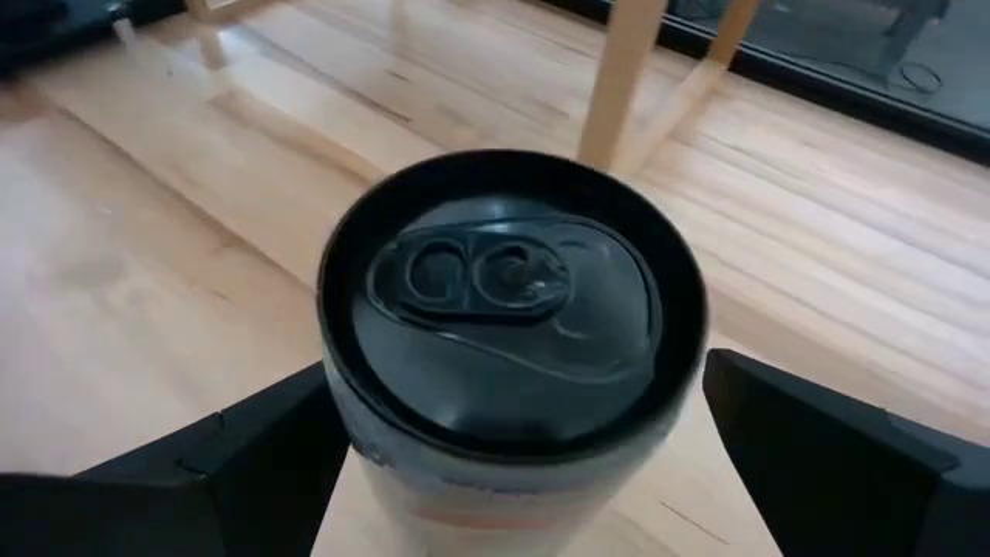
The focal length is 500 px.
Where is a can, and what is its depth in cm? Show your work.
Location: (511, 294)
Opposite edges: (325, 353), (699, 353)
Apparent size = 699 − 325 = 374 px
Physical size ≈ 6.2 cm
Depth = focal length × physical size / apparent size = 500 × 6.2 / 374 = 8.3 cm
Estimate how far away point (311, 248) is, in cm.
27.8
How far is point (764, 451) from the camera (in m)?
0.087
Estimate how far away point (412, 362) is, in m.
0.083
